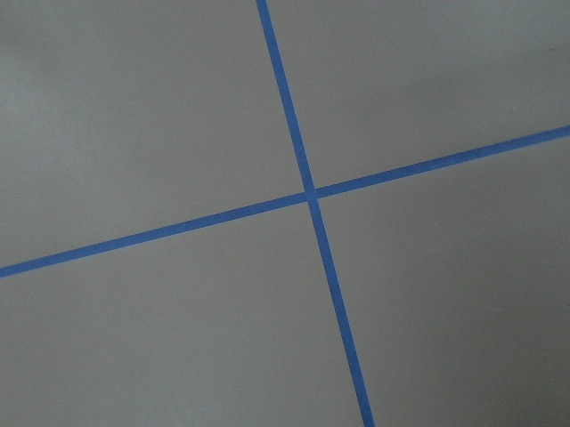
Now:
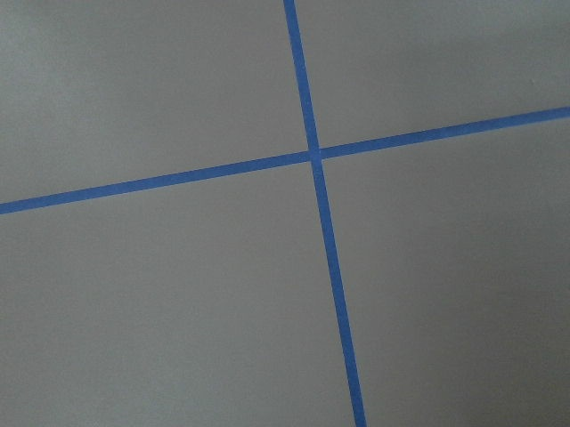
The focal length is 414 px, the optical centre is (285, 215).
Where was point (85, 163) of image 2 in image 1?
[97, 219]
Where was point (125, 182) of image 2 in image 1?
[135, 234]
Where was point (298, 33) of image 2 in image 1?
[286, 83]
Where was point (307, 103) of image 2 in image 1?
[300, 148]
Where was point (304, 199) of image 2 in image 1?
[303, 238]
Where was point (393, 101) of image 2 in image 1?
[380, 139]
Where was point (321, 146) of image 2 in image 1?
[316, 186]
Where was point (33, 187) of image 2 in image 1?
[51, 245]
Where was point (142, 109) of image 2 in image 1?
[147, 166]
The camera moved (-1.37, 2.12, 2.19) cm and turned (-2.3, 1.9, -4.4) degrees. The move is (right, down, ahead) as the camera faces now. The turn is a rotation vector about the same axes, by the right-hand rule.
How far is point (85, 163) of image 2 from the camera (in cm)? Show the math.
Same point in image 1: (97, 219)
Lens distortion: small
Without the rotation = (97, 219) rotated by (2.3, -1.9, 4.4) degrees = (81, 187)
Shift in y = 187 − 163 = 24 px
Pixels from centre = 187 − 215 = -28 px
Depth = (focal length × move down − pixels from centre × move ahead) ÷ shift = (414 × 2.12 − (-28) × 2.19) ÷ 24 = (877.68 − (-61.32)) ÷ 24 = 939 ÷ 24 = 39.1 cm
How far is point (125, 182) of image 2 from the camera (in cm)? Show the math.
Same point in image 1: (135, 234)
Lens distortion: small
Without the rotation = (135, 234) rotated by (2.3, -1.9, 4.4) degrees = (119, 205)
Shift in y = 205 − 182 = 23 px
Pixels from centre = 205 − 215 = -10 px
Depth = (focal length × move down − pixels from centre × move ahead) ÷ shift = (414 × 2.12 − (-10) × 2.19) ÷ 23 = (877.68 − (-21.9)) ÷ 23 = 899.58 ÷ 23 = 39.1 cm
